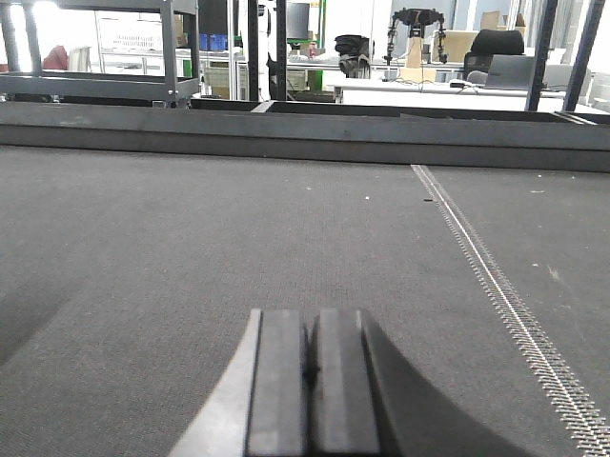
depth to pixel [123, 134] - 92.5 cm
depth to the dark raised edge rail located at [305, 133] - 90.0 cm
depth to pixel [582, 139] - 86.4 cm
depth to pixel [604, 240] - 57.1 cm
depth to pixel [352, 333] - 10.3 cm
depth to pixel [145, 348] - 35.2 cm
